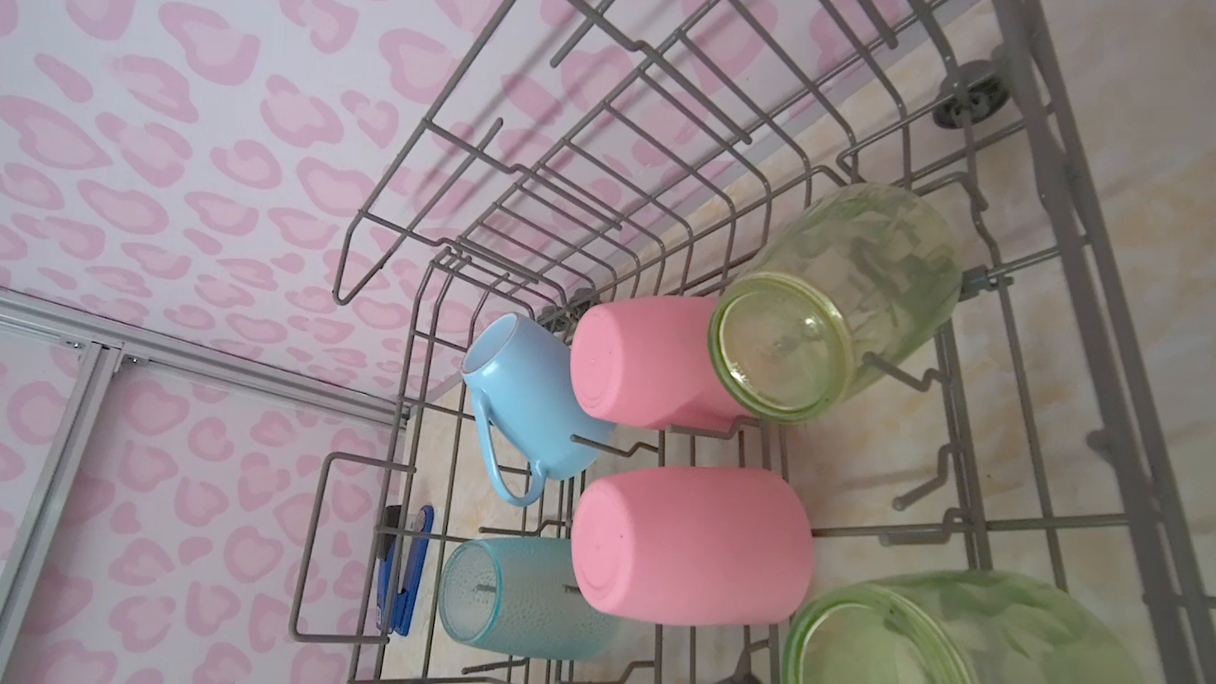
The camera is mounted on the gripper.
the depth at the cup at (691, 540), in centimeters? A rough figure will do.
approx. 25 centimeters
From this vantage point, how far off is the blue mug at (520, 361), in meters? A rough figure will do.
approx. 0.38 meters
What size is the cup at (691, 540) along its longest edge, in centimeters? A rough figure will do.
approx. 12 centimeters
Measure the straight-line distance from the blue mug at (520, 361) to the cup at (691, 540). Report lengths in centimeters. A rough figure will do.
approx. 18 centimeters
